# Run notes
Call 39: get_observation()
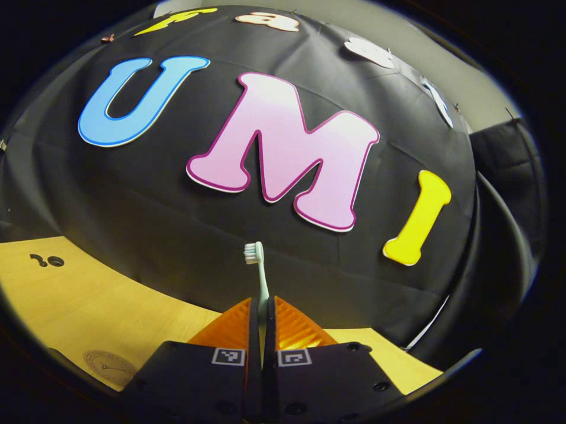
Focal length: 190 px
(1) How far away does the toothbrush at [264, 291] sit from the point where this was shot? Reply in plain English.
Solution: The toothbrush at [264, 291] has a depth from the camera of 135 millimetres.
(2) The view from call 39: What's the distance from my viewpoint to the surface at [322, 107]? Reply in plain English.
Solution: The image puts the surface at [322, 107] at a depth of 353 millimetres.
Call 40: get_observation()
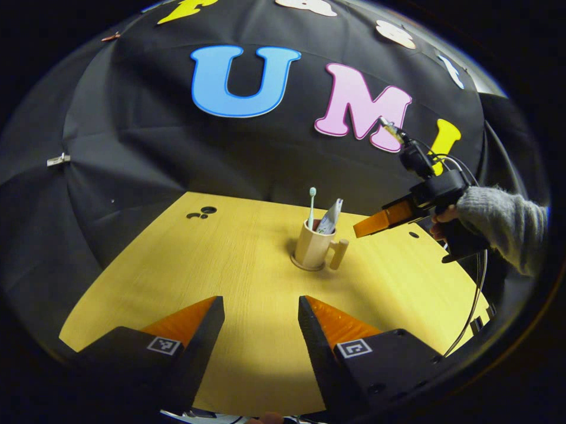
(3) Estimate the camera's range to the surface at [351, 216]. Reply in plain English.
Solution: The surface at [351, 216] has a depth from the camera of 740 millimetres.
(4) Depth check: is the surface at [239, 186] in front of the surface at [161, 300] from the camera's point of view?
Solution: no
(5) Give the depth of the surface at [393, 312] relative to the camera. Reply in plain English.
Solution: From the lens, the surface at [393, 312] is about 305 millimetres away.
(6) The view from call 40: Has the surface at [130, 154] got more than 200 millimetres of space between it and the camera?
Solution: yes
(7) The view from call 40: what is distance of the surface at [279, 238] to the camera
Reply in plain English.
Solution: The distance from the camera to the surface at [279, 238] is 512 millimetres.
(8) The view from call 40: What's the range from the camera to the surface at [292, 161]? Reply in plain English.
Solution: Measured from the camera, the surface at [292, 161] is 607 millimetres away.
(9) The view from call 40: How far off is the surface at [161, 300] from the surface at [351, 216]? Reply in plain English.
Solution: Taking depth into account, the surface at [351, 216] and the surface at [161, 300] are 712 millimetres apart.
